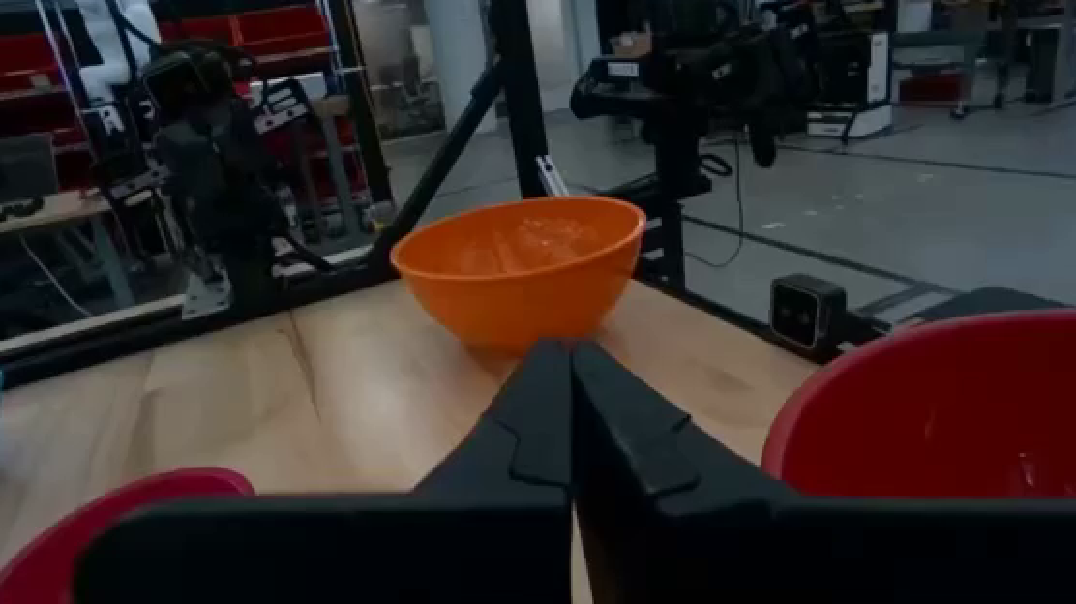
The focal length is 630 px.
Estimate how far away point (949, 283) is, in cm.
226.0
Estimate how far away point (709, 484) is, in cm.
6.0
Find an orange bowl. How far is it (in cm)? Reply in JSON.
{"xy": [498, 291], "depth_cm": 46.1}
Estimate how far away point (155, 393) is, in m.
0.578
